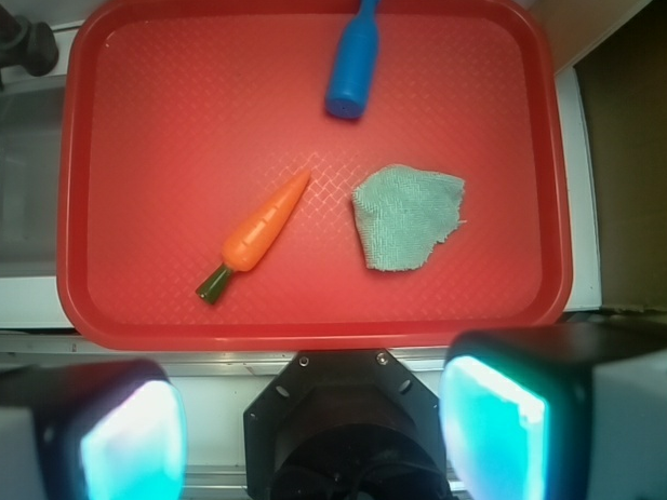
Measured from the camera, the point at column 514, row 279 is 29.6 cm away.
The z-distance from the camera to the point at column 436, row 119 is 30.1 cm.
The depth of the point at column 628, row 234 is 28.7 cm.
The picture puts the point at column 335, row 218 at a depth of 28.9 cm.
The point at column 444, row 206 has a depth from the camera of 28.5 cm.
